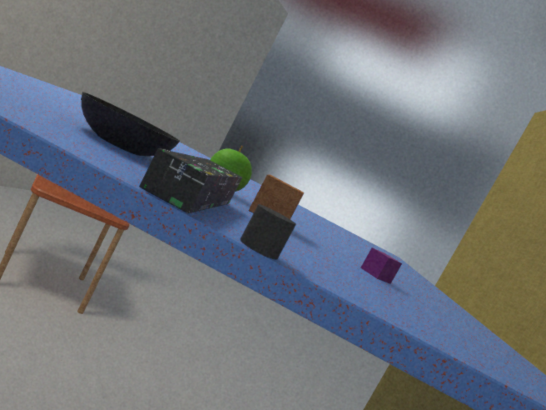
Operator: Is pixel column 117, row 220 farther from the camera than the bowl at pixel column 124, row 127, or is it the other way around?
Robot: pixel column 117, row 220
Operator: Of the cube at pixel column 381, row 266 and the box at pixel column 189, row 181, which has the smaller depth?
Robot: box
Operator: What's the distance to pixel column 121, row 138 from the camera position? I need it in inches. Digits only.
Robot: 23.1
